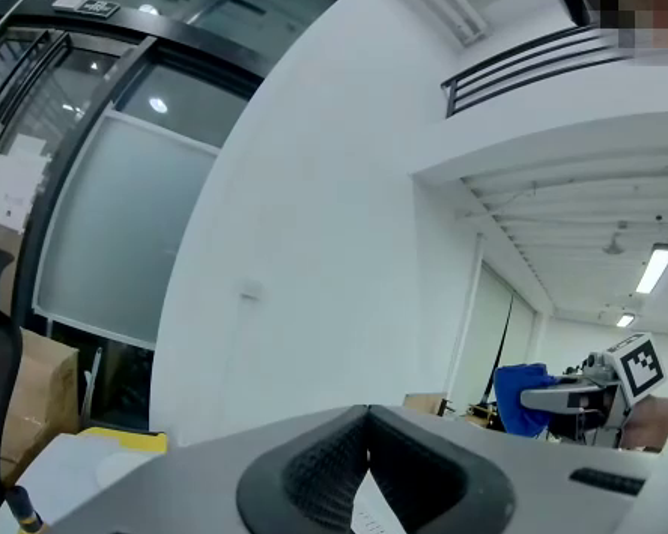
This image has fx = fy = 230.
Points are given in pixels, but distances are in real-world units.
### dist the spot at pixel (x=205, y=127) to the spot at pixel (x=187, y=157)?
0.27 meters

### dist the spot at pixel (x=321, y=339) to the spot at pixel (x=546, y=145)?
1.70 meters

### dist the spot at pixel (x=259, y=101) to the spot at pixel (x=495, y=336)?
3.73 meters

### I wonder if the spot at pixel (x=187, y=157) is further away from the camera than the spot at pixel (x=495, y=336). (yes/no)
no

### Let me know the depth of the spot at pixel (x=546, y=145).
0.87 meters

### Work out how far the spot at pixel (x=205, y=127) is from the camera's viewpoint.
1.35 meters

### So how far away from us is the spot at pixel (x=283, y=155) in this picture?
1.20 meters

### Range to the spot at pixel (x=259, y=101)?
1.13 meters

